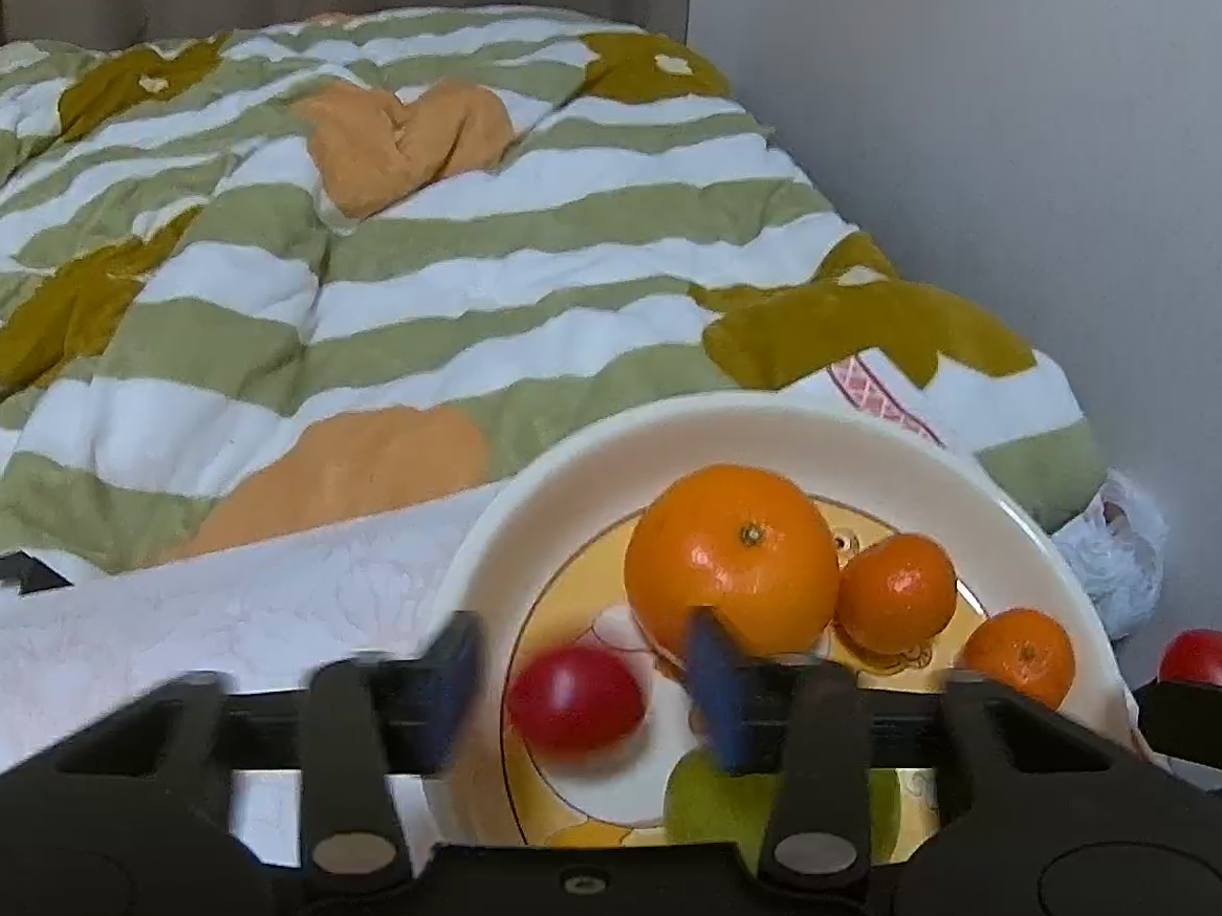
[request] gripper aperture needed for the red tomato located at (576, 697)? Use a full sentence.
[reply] In reality, the red tomato located at (576, 697) is 32 mm wide.
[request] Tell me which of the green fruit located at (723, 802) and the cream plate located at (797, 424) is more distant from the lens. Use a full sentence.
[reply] In terms of distance to the camera, between the green fruit located at (723, 802) and the cream plate located at (797, 424) the larger belongs to the cream plate.
